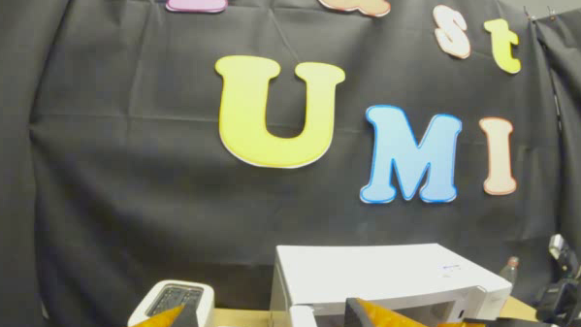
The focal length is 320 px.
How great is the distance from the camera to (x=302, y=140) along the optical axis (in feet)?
2.724

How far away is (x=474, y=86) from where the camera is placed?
96.9 cm

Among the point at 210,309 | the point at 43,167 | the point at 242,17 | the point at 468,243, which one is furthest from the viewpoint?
the point at 468,243

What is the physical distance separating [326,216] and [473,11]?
1.101 m

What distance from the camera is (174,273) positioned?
2.407 ft

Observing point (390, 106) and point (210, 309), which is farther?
point (390, 106)

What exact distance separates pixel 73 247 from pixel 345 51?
101.0 cm

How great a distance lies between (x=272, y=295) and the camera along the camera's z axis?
2.359 ft

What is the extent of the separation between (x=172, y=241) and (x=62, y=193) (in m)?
0.329

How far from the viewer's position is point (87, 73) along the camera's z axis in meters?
0.670

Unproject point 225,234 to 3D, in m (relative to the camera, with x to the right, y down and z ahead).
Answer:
(-0.166, 0.208, 0.767)

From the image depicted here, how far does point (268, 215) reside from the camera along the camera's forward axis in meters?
0.801

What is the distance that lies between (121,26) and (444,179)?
44.34 inches

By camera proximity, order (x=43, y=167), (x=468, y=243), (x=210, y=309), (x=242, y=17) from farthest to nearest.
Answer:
1. (x=468, y=243)
2. (x=242, y=17)
3. (x=43, y=167)
4. (x=210, y=309)

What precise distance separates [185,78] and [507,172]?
1.163 meters

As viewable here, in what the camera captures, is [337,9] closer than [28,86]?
No

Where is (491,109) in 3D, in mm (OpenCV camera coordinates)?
(766, -234, 985)

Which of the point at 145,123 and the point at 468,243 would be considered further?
the point at 468,243

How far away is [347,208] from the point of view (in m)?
0.868

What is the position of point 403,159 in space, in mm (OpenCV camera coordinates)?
(348, -14, 906)

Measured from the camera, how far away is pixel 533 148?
101.5cm

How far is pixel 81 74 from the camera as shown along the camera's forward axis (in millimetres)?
664

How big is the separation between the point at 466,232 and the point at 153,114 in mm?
1068
